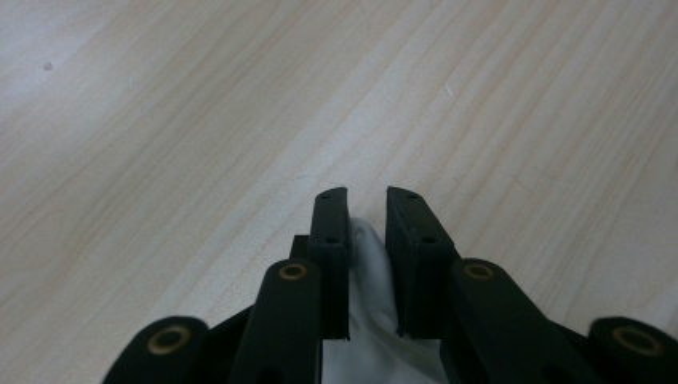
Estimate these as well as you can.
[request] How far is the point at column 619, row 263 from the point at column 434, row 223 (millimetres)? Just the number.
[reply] 91
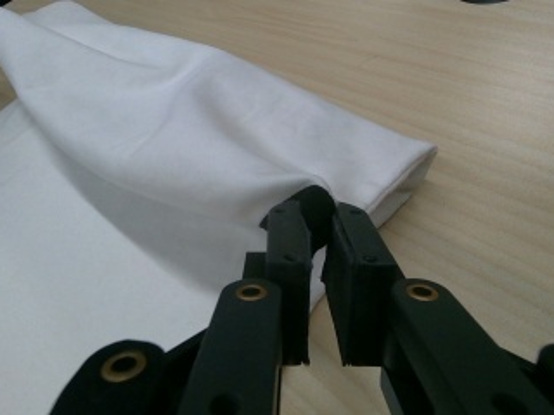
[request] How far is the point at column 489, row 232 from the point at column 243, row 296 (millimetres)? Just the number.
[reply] 132
